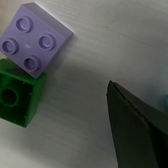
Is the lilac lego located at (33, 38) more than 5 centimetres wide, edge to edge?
Nope.
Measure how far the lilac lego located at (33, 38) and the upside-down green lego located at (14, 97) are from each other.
4 centimetres.
